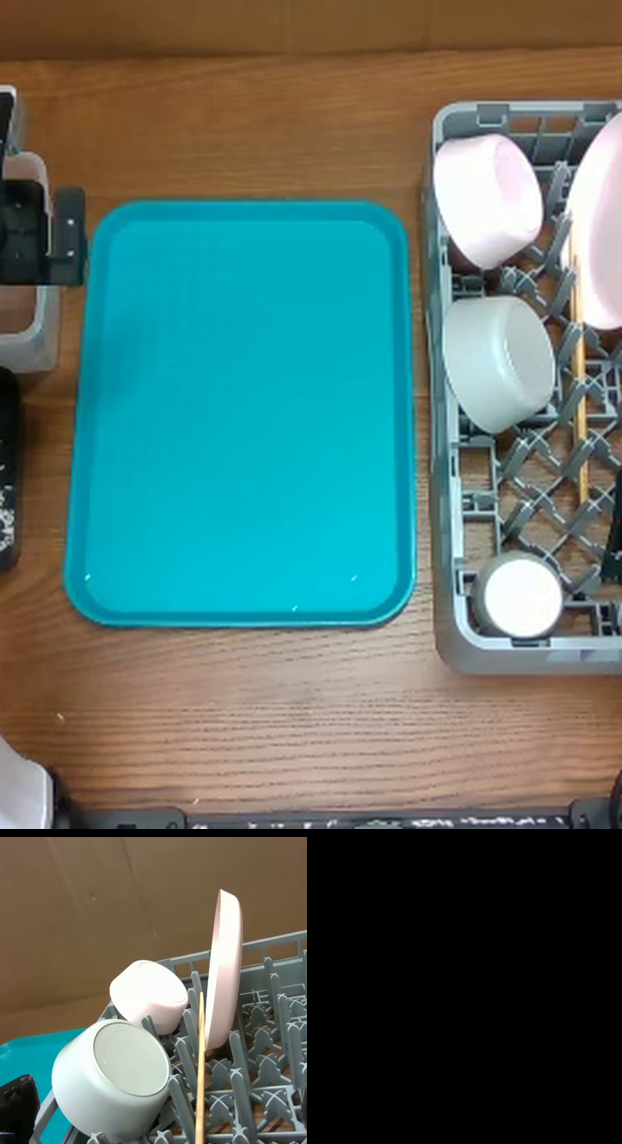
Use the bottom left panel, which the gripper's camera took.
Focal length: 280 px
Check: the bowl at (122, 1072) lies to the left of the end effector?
Yes.
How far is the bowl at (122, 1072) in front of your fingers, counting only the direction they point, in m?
About 0.118 metres, forward only.
